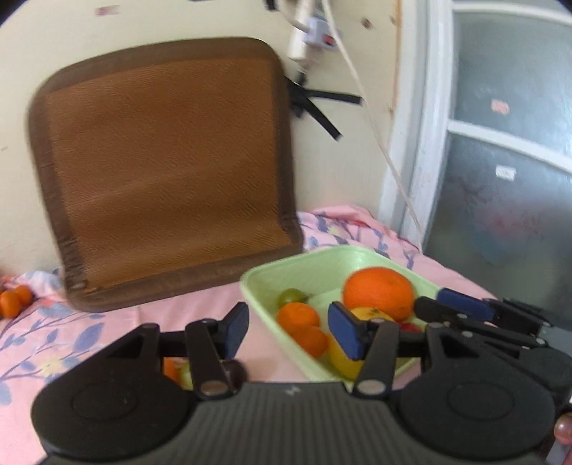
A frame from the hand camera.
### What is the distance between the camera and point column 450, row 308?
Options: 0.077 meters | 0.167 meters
0.167 meters

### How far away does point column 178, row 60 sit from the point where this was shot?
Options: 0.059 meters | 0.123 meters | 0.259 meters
0.259 meters

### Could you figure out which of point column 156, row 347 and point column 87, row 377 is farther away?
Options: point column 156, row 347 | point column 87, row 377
point column 156, row 347

